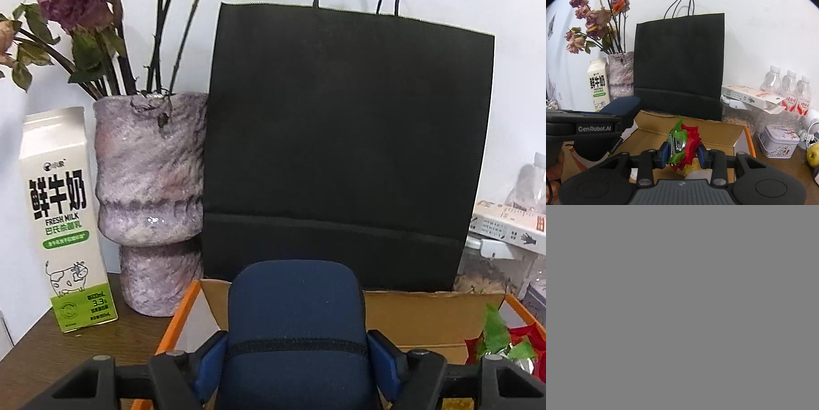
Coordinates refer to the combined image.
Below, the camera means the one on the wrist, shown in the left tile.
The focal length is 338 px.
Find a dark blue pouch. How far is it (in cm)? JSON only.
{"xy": [296, 314], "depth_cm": 14.4}
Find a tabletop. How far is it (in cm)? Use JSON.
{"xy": [75, 350], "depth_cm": 28.4}
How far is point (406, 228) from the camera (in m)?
0.300
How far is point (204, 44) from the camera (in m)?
0.336
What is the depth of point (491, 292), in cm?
31.9
